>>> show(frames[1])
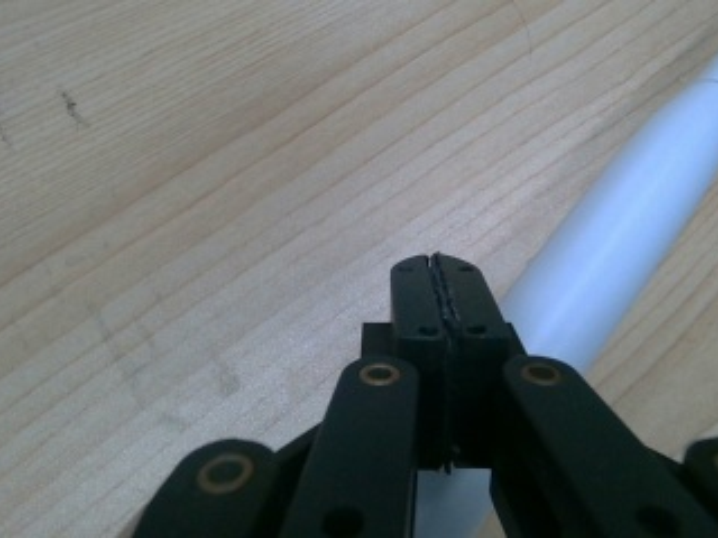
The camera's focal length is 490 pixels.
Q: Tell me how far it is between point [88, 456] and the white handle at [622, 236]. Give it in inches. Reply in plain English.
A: About 5.5 in apart.
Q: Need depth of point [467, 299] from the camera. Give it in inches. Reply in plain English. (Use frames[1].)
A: 3.4 in from the camera.
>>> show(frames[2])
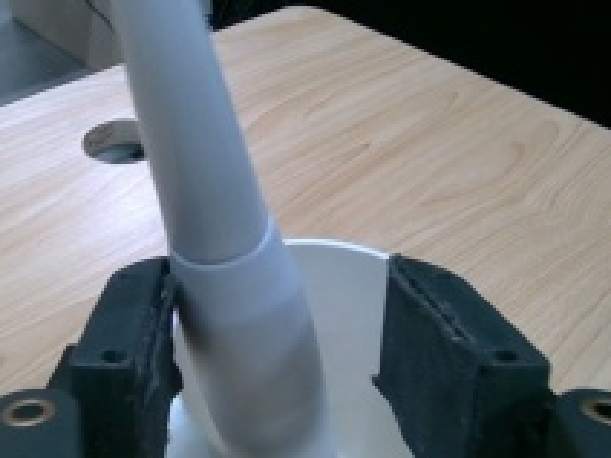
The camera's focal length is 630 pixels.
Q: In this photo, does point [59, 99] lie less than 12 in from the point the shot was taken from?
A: No.
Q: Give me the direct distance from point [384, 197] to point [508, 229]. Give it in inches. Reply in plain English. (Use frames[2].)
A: Somewhere around 2.6 in.
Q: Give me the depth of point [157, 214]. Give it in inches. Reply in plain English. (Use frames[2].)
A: 12.8 in, roughly.
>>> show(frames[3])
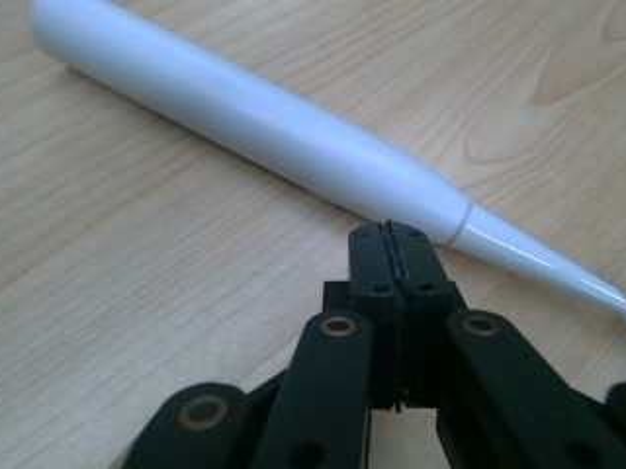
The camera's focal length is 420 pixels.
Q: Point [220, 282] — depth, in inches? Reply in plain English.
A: Looks like 5.1 in.
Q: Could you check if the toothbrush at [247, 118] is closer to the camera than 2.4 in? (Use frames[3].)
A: No.
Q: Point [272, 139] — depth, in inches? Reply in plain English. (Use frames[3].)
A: Its depth is about 5.1 in.
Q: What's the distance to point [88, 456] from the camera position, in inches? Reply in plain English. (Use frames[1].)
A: Point [88, 456] sits about 4.7 in away.
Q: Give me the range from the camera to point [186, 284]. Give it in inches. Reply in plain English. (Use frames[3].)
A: I'd estimate 5.0 in.
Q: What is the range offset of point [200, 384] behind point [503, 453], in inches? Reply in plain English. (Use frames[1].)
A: By about 2.0 in.
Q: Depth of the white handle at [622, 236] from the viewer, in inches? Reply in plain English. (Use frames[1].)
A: 4.5 in or so.
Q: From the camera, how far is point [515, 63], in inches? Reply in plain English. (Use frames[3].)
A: Approximately 6.7 in.
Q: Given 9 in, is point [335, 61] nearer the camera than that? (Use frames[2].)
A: No.
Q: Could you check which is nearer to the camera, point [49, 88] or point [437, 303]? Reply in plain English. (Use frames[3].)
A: Point [437, 303] is closest.
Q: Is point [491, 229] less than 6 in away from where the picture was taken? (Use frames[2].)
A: No.
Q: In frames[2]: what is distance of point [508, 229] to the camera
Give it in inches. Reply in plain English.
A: Around 13.7 in.
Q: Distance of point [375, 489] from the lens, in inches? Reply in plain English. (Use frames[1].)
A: Its depth is about 2.0 in.
